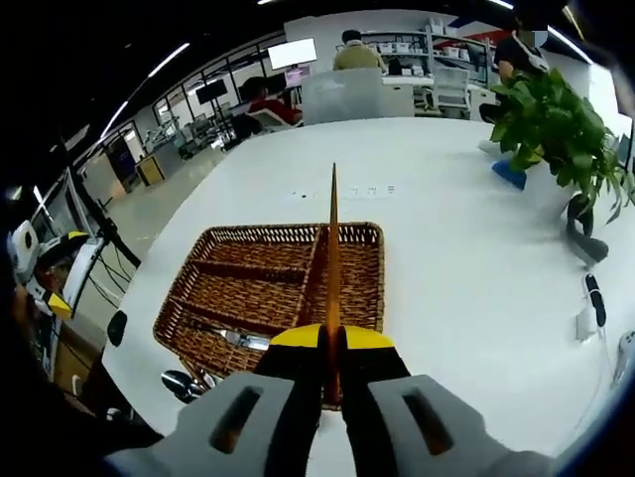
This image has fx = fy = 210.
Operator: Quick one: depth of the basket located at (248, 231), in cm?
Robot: 36.9
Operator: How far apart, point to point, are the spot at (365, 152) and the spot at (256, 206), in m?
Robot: 0.352
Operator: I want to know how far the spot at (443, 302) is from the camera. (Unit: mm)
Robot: 248
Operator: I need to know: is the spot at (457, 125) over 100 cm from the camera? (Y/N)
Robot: N
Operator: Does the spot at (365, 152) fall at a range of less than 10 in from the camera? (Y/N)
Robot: N
